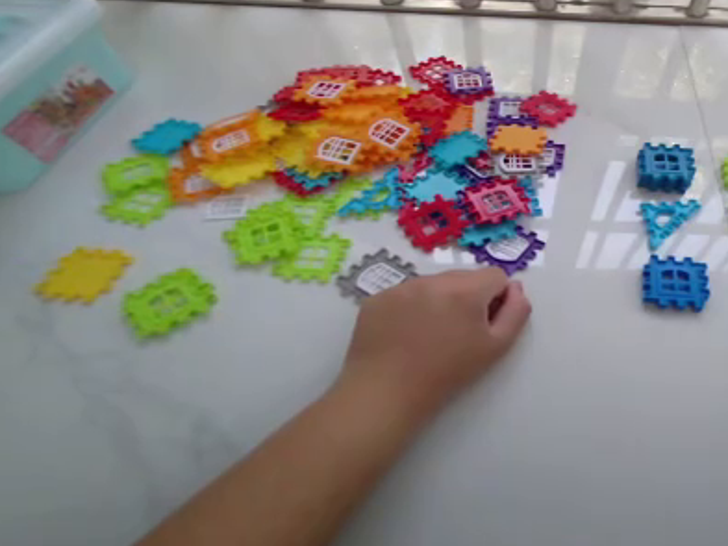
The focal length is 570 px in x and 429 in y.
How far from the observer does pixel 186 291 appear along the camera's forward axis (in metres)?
0.54

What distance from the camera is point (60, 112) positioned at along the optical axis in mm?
615

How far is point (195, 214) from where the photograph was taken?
0.58 meters

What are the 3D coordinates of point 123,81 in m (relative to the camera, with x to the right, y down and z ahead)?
(-0.253, -0.270, 0.680)

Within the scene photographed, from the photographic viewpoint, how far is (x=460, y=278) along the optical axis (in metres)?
0.43

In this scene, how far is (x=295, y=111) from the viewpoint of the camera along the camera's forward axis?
0.58 m

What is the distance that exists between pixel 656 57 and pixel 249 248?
63.7cm

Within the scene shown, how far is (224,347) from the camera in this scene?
516 mm

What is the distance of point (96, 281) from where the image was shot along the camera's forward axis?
0.57 m

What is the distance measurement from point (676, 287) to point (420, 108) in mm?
331

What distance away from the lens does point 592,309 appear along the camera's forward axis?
45.4 centimetres

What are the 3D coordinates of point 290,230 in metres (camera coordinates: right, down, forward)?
(-0.058, -0.048, 0.536)

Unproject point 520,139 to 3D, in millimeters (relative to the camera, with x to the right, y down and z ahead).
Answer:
(136, -155, 516)

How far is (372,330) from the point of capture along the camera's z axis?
17.13 inches
